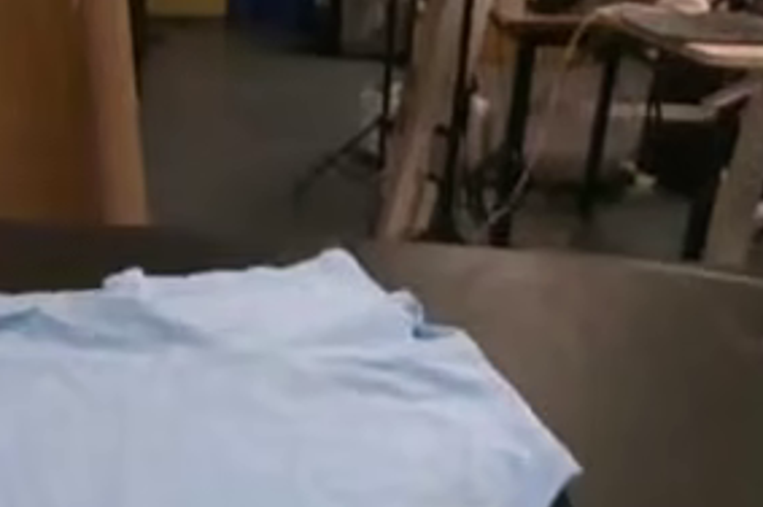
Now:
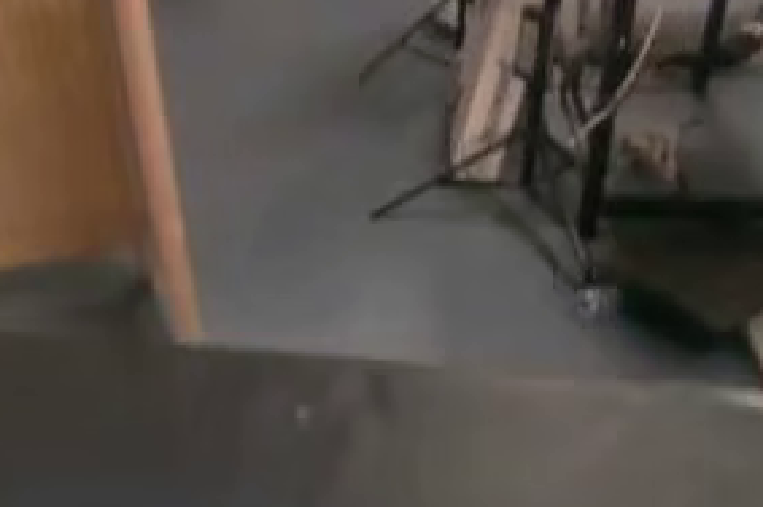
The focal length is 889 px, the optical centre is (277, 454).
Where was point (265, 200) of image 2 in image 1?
hidden
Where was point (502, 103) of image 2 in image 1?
[419, 206]
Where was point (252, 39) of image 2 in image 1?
[196, 157]
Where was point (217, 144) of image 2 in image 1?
hidden
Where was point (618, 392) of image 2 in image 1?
[493, 250]
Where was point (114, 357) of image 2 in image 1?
[178, 232]
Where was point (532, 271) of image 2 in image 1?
hidden
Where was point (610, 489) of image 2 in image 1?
[487, 283]
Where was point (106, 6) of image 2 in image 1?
[86, 104]
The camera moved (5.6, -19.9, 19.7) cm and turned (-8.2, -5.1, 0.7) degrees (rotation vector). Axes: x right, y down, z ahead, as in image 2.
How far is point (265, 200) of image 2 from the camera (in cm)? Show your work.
Match in image 1: hidden, so can't triangulate
Depth ≈ 232.5 cm
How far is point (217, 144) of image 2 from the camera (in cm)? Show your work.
Match in image 1: hidden, so can't triangulate
Depth ≈ 261.9 cm
